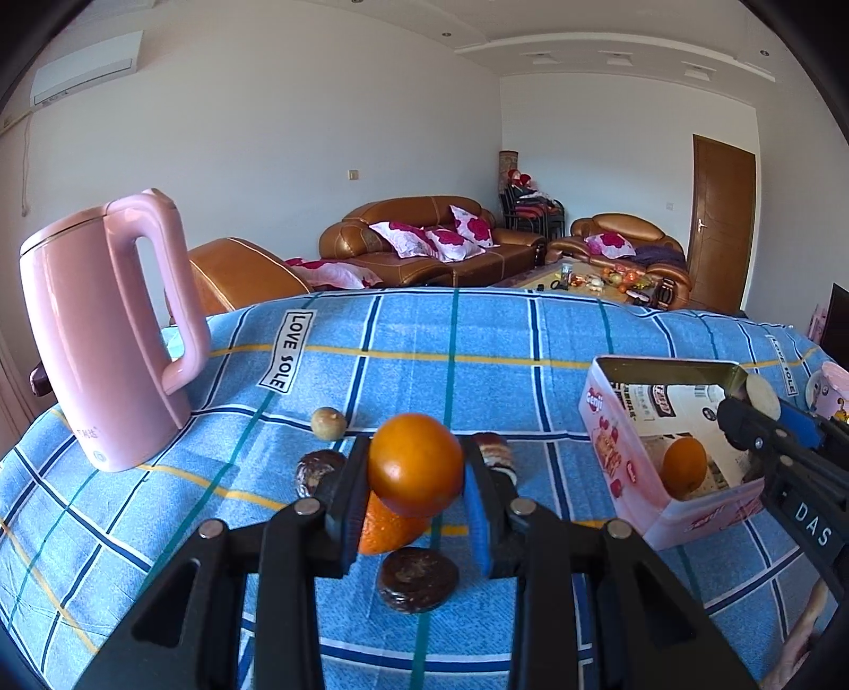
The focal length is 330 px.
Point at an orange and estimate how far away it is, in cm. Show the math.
Position in the image: (414, 456)
Endpoints: (368, 465), (462, 465)
Size in pixels = 462 - 368 = 94 px
Physical size ≈ 3.1 cm
Depth = focal length × physical size / size in pixels = 330 × 3.1 / 94 = 10.9 cm
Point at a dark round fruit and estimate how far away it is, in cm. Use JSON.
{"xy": [417, 580], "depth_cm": 12.0}
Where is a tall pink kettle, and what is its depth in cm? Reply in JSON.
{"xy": [143, 386], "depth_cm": 20.0}
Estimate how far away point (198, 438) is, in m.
0.229
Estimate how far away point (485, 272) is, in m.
2.343
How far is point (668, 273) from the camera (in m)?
2.256
